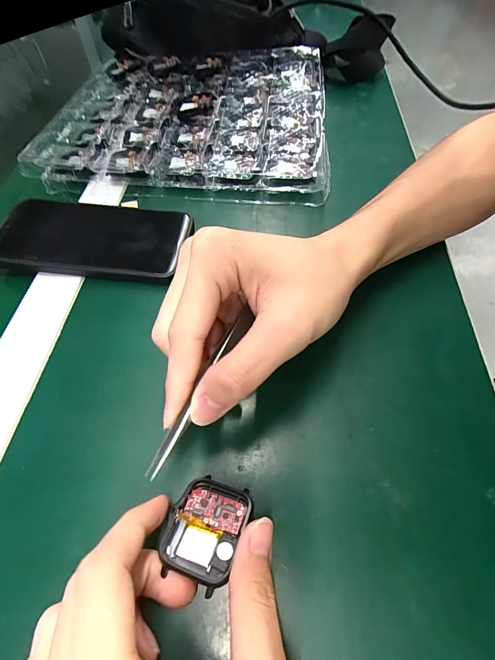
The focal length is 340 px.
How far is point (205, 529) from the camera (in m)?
0.17
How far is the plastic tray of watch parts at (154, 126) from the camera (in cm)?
37.9
